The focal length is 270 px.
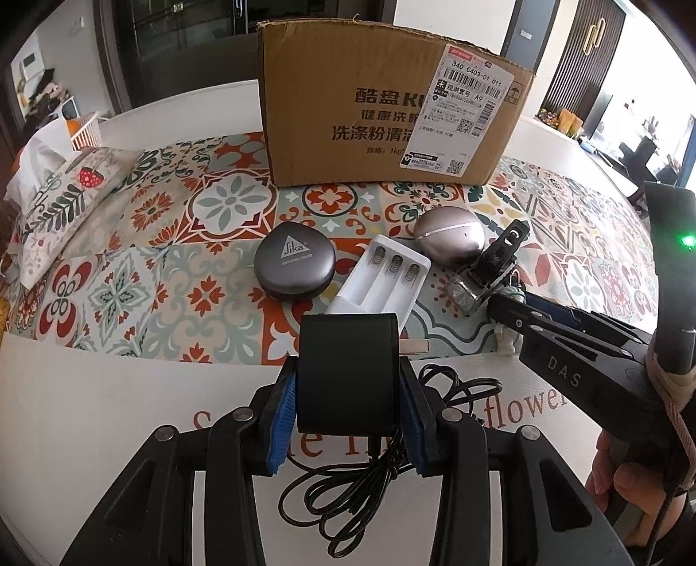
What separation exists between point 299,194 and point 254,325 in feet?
0.43

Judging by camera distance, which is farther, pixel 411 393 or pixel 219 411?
pixel 219 411

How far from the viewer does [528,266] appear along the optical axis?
0.22m

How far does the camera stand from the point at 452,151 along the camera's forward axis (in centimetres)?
22.5

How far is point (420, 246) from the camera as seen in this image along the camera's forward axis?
20.5 cm

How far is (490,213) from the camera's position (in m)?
0.26

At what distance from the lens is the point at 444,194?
0.26 m

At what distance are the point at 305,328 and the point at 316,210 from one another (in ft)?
0.48

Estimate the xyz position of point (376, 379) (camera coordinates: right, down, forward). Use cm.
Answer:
(1.1, 3.7, 10.0)

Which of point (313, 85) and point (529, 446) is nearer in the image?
point (529, 446)

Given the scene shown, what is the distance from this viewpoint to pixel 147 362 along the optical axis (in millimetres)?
147

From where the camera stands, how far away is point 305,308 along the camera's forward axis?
0.18 metres

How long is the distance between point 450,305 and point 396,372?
10.8 centimetres

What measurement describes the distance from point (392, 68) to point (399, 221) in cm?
13.1

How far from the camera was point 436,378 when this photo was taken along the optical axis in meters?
0.16

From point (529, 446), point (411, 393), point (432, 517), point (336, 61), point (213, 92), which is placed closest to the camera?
point (529, 446)

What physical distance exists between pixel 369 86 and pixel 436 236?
12.4 cm

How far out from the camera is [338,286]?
7.55 inches

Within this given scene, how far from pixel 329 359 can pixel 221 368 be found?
9.2cm

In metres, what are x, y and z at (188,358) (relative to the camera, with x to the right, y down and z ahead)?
(-0.106, 0.049, 0.154)

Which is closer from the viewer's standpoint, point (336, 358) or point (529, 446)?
point (529, 446)

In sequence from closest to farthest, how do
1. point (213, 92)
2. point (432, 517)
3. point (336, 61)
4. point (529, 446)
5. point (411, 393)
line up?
point (529, 446)
point (411, 393)
point (432, 517)
point (336, 61)
point (213, 92)

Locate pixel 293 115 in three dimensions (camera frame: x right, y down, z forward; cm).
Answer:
(-4.1, -12.7, 17.5)
